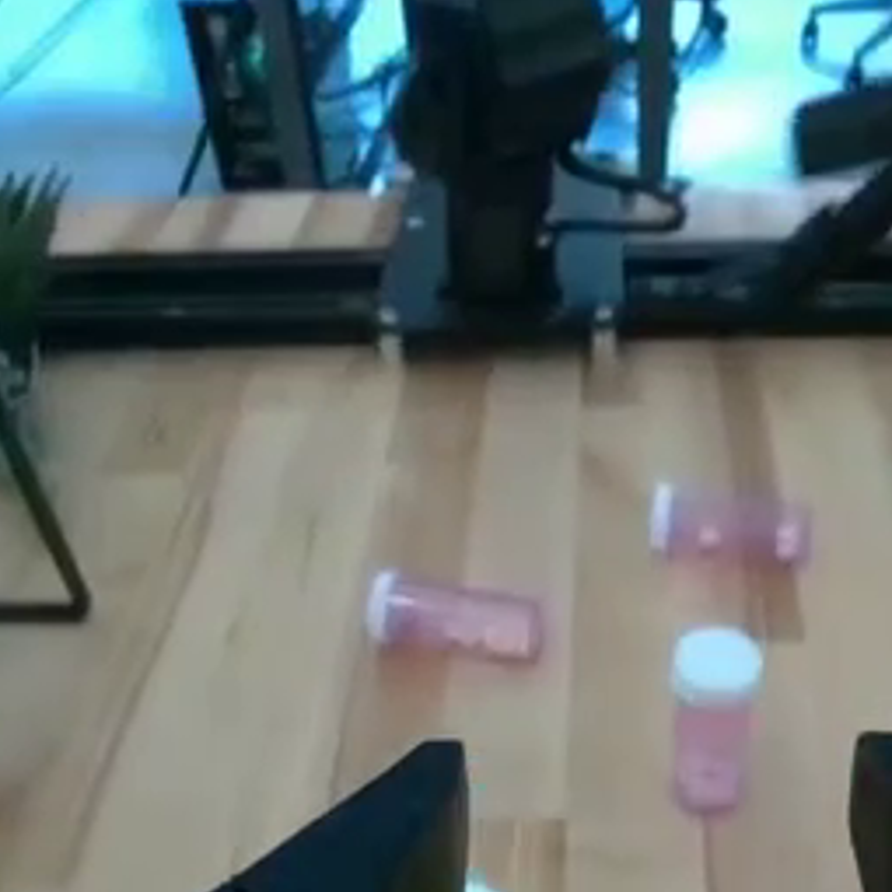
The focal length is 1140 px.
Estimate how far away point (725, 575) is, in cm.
44.9
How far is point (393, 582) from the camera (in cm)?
41.7
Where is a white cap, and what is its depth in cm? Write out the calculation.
Position in the image: (718, 655)
Opposite edges: (673, 666), (760, 666)
Apparent span = 760 - 673 = 87 px
Real span: about 2.5 cm
Distance from the camera = focal length * real span / apparent span = 1140 * 2.5 / 87 = 32.8 cm
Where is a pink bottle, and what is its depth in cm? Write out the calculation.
Position in the image: (439, 617)
Opposite edges: (369, 606), (539, 627)
Apparent span = sqrt((539 - 369)^2 + (627 - 606)^2) = 171 px
Real span: about 6.2 cm
Distance from the camera = focal length * real span / apparent span = 1140 * 6.2 / 171 = 41.3 cm
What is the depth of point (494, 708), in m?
0.403
